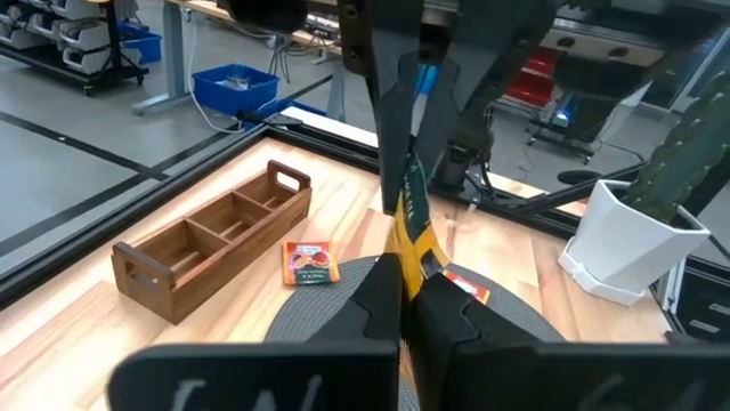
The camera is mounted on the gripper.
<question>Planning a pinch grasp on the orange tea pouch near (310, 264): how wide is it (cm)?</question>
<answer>6.3cm</answer>
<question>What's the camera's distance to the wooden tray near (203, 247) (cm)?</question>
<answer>41.5cm</answer>
